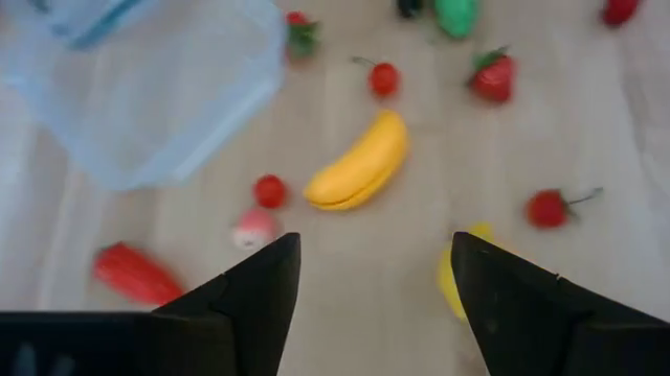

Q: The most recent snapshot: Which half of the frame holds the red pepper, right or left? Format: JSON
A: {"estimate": "left"}
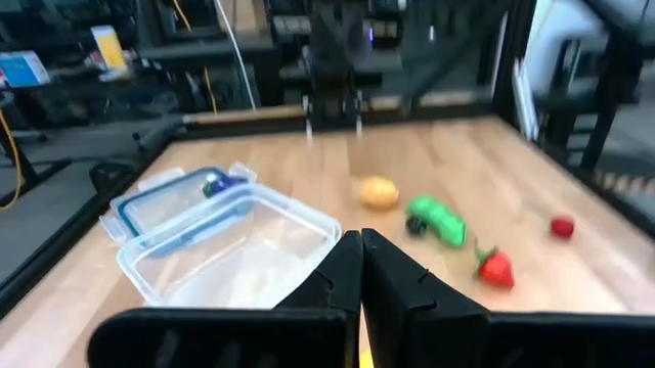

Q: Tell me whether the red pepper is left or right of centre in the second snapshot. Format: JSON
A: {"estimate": "right"}
